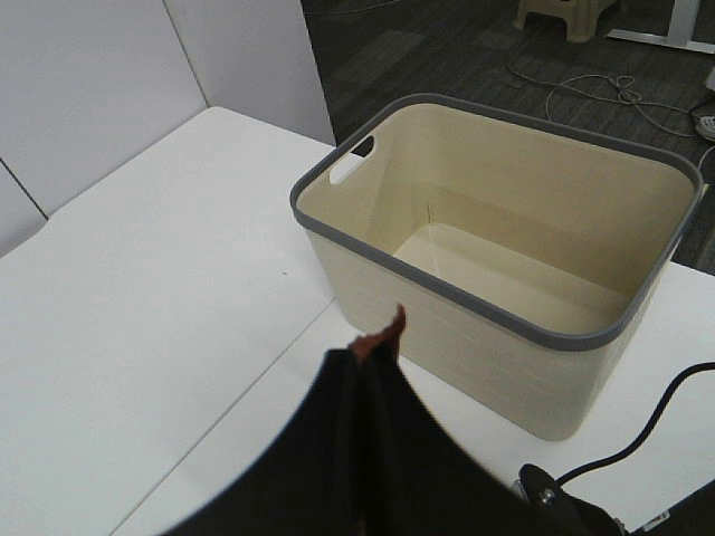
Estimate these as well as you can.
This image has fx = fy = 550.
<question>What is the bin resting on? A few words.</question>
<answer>On the white table</answer>
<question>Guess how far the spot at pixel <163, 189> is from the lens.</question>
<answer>40.6 inches</answer>
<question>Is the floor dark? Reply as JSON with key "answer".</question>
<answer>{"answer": "yes"}</answer>
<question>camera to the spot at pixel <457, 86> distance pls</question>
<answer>96.4 inches</answer>
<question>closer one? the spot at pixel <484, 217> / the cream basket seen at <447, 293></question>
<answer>the cream basket seen at <447, 293></answer>
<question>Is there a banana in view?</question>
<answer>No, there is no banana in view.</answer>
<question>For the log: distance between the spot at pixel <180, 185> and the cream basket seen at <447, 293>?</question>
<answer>27.7 inches</answer>
